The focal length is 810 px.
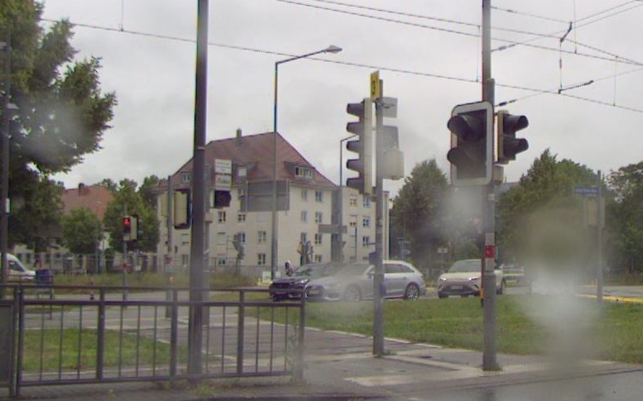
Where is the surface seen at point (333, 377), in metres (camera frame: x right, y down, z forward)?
(0.14, 1.87, 8.87)

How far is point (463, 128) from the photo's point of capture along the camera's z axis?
32.5 ft

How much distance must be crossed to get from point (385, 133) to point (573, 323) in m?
5.49

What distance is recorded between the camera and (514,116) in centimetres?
986

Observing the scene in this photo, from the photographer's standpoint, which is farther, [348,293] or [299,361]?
[348,293]

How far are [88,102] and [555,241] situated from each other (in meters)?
58.1

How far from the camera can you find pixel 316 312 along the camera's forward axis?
63.0 ft

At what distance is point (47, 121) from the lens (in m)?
30.3

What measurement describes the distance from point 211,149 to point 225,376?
1088 centimetres

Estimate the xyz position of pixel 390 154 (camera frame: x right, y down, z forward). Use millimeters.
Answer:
(1057, -671, 12430)

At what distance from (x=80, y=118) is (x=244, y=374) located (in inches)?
923

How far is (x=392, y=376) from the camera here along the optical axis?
8.93 m

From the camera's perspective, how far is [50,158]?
29.9 meters

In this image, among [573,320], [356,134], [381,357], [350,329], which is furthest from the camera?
[573,320]

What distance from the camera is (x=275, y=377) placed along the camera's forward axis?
8438 mm

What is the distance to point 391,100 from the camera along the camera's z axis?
12.9m

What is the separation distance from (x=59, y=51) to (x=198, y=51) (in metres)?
24.0

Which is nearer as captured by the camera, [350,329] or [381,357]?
[381,357]

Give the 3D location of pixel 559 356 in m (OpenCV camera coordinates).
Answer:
(3.19, 2.00, 10.65)

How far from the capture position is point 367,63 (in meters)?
12.5

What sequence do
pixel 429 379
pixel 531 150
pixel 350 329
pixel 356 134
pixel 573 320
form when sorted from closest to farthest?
pixel 429 379
pixel 356 134
pixel 350 329
pixel 573 320
pixel 531 150

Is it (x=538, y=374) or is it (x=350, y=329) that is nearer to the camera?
(x=538, y=374)

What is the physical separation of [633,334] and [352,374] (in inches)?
195
